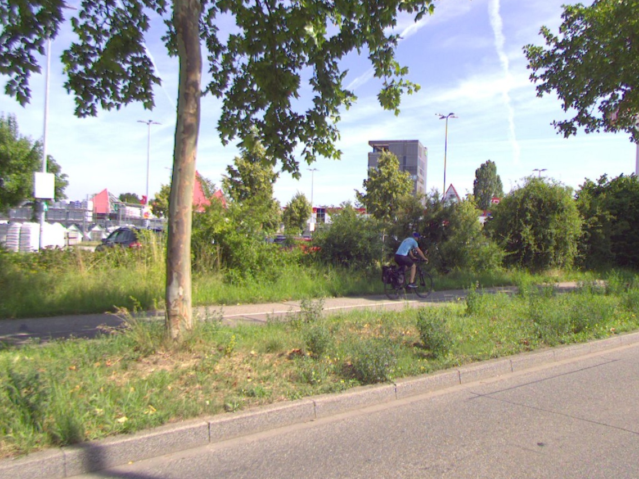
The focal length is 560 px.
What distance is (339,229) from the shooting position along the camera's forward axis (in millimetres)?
17190

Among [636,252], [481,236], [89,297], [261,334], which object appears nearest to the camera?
[261,334]

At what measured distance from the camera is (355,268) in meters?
17.4

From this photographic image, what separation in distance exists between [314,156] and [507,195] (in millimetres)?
16910

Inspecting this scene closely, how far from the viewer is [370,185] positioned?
1133 inches

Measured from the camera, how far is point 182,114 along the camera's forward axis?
19.6ft

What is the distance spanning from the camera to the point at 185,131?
19.7ft

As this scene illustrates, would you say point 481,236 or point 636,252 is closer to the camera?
point 481,236

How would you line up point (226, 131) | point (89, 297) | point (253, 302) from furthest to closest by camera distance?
1. point (253, 302)
2. point (89, 297)
3. point (226, 131)

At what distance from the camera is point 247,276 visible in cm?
1465

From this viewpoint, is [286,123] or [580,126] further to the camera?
[580,126]

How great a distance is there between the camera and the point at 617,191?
2889 centimetres

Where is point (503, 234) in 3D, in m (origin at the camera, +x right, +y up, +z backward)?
(7.86, 0.20, -23.35)

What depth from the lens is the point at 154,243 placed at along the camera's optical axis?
581 inches

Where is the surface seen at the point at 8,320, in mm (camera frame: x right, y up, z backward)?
(-5532, -1397, -10377)

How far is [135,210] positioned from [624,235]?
54.0 metres

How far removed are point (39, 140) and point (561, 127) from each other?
27.2 m

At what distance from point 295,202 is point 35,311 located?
137 feet

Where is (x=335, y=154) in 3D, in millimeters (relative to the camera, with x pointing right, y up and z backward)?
(265, 1279, -8825)

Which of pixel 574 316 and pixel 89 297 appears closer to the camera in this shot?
pixel 574 316

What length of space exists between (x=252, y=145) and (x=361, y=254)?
345 inches

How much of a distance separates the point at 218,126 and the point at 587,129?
11997 millimetres

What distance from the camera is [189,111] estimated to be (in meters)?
6.01
